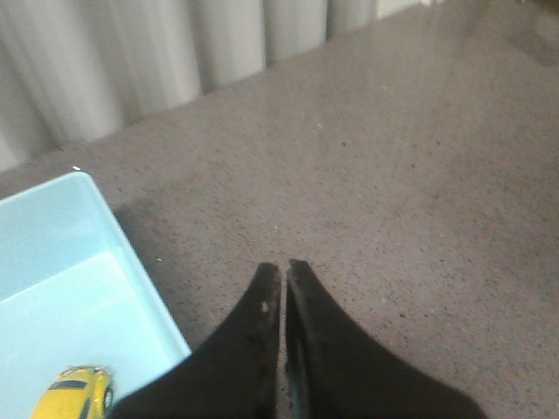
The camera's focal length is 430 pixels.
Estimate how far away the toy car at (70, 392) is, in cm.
31.0
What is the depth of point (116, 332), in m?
0.368
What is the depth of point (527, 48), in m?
0.743
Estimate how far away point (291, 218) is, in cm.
46.9
